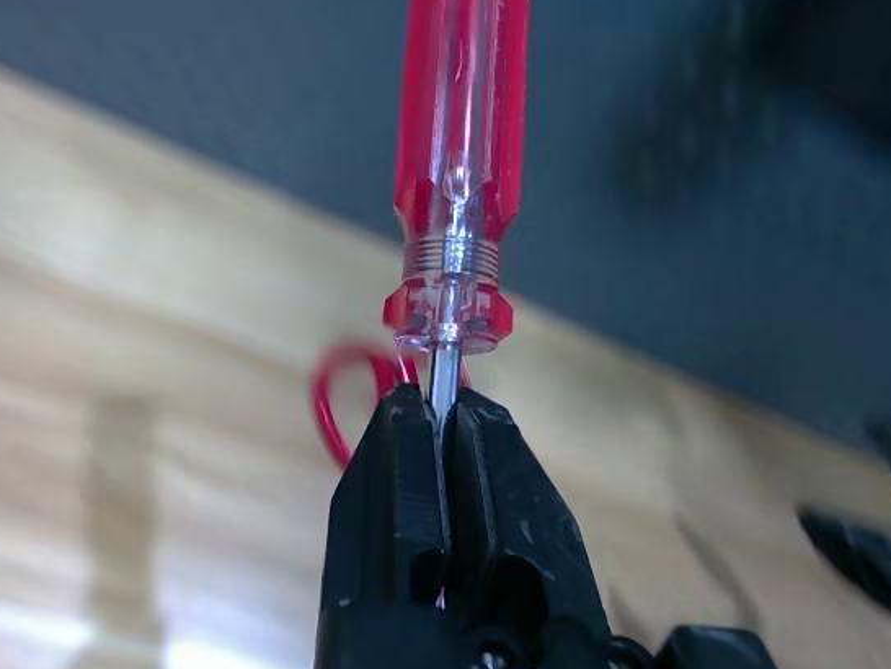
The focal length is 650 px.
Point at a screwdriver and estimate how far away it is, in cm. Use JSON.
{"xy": [456, 225], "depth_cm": 11.7}
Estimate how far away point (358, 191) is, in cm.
34.4
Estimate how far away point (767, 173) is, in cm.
31.3
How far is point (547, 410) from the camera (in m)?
0.35
